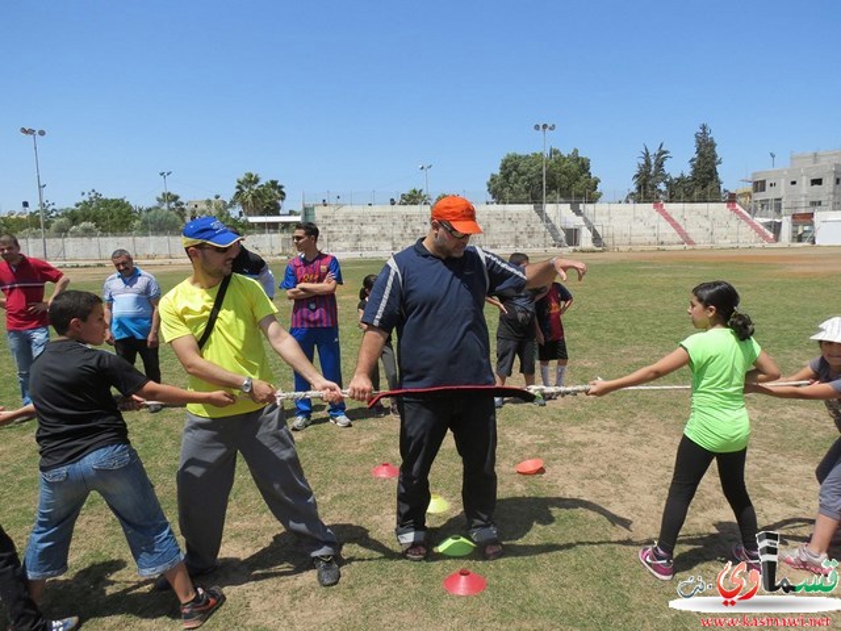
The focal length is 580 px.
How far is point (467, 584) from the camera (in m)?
3.606
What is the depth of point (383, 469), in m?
5.412
